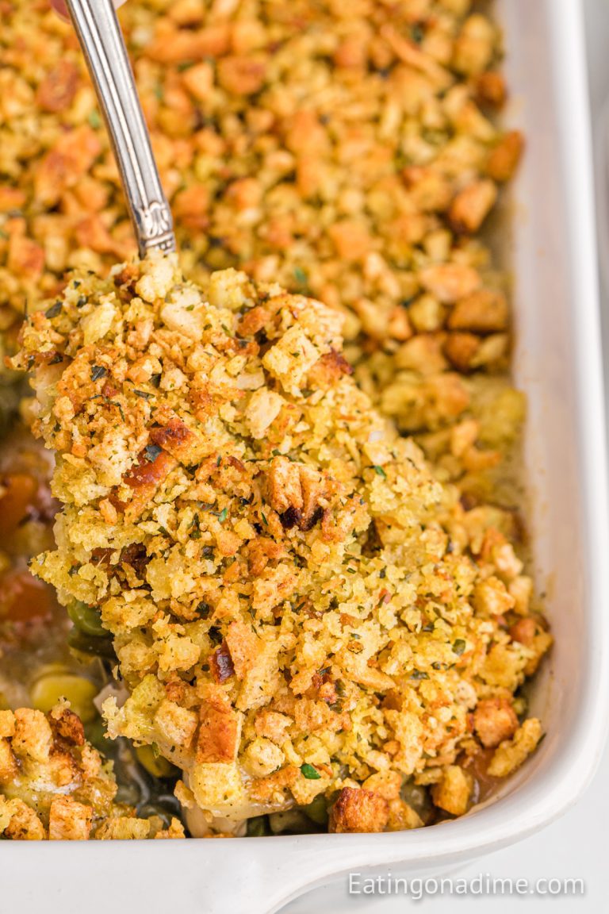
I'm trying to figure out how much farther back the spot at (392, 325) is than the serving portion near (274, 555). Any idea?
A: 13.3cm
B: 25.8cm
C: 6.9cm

C

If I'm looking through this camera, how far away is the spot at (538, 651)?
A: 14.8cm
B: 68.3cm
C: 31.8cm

C

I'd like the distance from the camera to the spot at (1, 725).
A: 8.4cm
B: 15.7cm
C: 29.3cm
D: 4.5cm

C

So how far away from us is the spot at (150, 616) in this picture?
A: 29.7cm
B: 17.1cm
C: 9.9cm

A

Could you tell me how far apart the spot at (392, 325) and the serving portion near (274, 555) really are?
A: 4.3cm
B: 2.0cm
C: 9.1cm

C

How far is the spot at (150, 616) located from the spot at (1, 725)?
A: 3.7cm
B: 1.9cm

A

